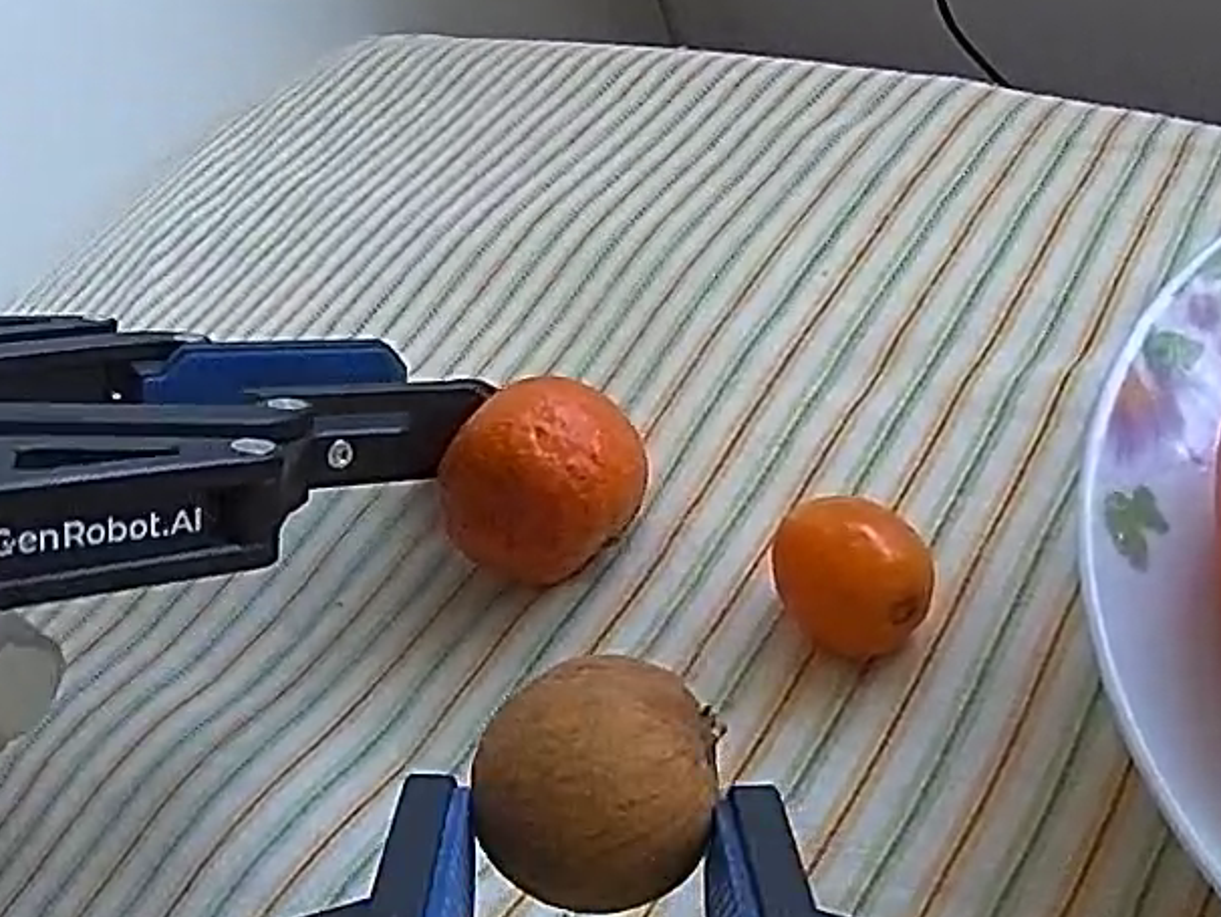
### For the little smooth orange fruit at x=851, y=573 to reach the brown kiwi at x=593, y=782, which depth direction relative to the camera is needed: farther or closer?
closer

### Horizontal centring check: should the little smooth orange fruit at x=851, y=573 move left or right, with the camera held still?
left

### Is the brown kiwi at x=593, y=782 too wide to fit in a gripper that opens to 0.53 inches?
Yes

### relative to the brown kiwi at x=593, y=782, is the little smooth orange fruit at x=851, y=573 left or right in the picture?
right

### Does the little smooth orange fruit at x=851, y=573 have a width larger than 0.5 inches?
Yes

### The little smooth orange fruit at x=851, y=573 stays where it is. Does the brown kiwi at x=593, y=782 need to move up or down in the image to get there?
up

